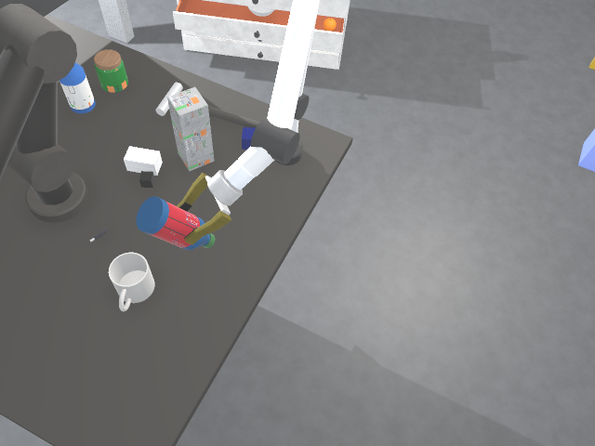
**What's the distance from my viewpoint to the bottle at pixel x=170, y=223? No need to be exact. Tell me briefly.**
Close to 1.0 meters.

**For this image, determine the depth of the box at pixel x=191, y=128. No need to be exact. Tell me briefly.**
Depth: 1.2 meters.

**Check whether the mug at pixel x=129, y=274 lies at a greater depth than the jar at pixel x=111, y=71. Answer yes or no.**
no

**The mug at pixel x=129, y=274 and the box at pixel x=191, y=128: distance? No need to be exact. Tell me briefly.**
Around 0.4 meters, point to point.

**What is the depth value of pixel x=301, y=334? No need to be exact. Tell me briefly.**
Around 1.9 meters.

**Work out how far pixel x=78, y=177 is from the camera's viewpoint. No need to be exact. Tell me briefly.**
Estimated at 1.3 meters.

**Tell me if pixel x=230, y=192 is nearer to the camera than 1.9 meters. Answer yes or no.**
yes

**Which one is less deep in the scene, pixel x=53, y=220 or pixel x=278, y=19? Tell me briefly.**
Closer: pixel x=53, y=220

